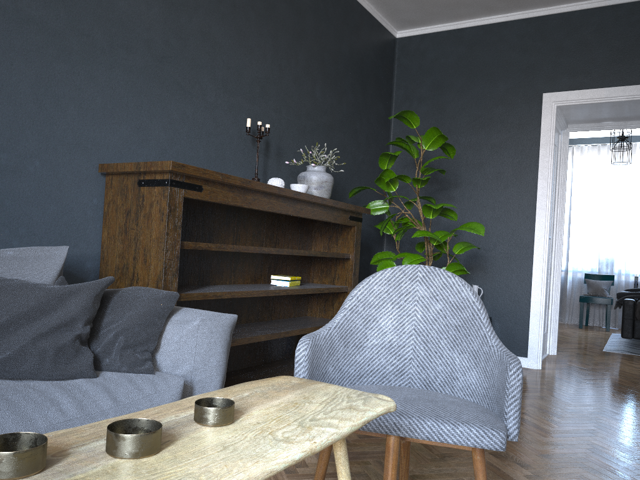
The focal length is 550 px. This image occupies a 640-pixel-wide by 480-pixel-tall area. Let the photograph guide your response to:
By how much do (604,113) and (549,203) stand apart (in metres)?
1.09

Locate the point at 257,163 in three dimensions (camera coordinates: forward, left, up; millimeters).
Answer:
(3305, 371, 509)

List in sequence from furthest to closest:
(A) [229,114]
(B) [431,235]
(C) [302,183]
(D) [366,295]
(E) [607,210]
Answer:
1. (E) [607,210]
2. (B) [431,235]
3. (C) [302,183]
4. (A) [229,114]
5. (D) [366,295]

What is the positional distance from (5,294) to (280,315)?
2303 millimetres

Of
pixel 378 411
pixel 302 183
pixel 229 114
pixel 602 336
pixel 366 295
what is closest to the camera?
pixel 378 411

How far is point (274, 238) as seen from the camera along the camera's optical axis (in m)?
3.65

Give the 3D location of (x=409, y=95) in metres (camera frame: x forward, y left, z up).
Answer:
(5.23, -0.84, 1.45)

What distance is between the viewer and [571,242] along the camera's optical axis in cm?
864

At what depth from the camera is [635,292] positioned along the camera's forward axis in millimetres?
6023

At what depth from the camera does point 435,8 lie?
15.6 feet

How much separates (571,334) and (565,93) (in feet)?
12.5

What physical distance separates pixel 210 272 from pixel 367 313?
4.94ft

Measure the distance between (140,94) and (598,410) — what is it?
10.3 ft

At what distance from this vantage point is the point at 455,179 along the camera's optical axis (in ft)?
16.3

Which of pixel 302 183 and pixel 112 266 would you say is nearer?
pixel 112 266

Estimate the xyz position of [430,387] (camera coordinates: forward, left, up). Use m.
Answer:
(1.81, -0.36, -0.45)

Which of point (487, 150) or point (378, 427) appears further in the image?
point (487, 150)

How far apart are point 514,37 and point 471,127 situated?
82cm

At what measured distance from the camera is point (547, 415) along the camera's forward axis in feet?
10.3

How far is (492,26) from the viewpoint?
15.9 feet

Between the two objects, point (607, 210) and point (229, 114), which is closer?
point (229, 114)

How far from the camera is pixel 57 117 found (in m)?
2.33

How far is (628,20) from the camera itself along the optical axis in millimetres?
4334
